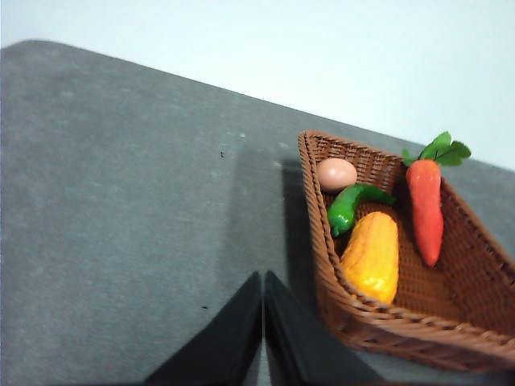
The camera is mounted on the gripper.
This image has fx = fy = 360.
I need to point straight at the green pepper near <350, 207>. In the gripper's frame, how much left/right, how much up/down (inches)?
Go 3.5in right and 2.9in down.
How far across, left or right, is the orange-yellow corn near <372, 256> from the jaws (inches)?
My estimate is 3.3in right.
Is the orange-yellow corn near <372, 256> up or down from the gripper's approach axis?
It's down in the gripper's frame.
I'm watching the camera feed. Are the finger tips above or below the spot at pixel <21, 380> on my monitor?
The finger tips appear above the spot at pixel <21, 380> in the photo.
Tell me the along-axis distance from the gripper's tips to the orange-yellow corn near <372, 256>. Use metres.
0.147m or so.
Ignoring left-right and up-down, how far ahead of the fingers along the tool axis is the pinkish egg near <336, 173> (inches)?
Looks like 12.1in.
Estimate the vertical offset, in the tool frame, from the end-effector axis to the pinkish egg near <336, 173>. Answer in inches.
Shift 2.3in down.
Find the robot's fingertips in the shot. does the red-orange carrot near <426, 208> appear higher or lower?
In the shot, the red-orange carrot near <426, 208> appears higher than the robot's fingertips.
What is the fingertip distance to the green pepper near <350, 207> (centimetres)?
The green pepper near <350, 207> is 26.6cm away.
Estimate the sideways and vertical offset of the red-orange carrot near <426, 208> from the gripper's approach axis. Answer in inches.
It's 7.1in right and 3.5in down.
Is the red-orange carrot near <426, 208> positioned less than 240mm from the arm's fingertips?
No.
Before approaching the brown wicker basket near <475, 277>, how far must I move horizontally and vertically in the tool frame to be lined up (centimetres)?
Move the gripper 19.7cm right and 12.3cm down.
